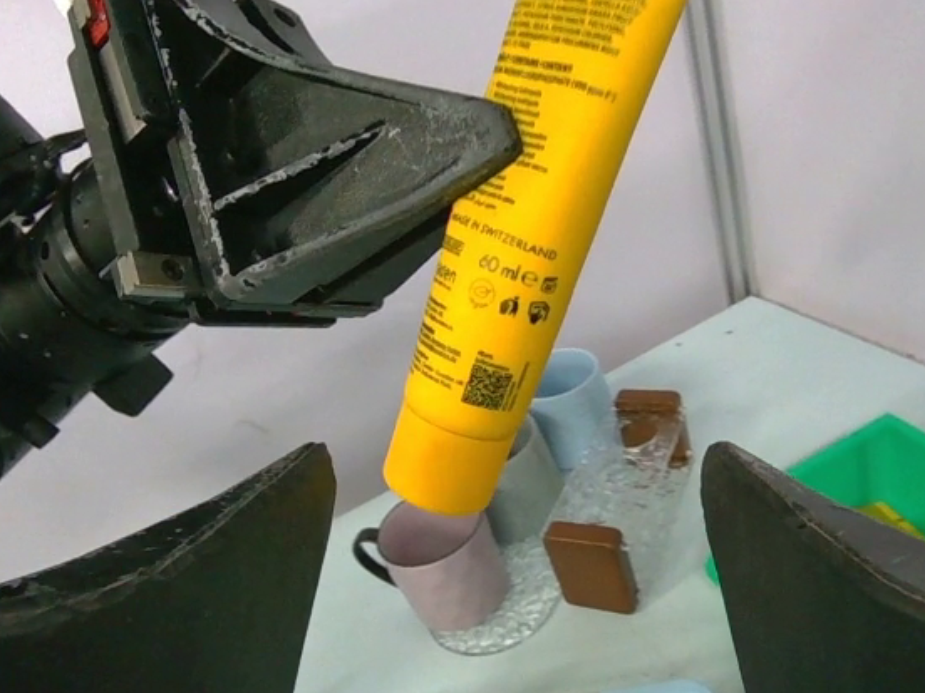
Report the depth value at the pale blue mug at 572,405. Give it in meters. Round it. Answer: 0.68
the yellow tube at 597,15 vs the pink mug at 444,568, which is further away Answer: pink mug
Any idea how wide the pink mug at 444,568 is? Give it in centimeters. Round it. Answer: 12
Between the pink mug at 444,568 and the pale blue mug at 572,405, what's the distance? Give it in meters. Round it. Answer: 0.21
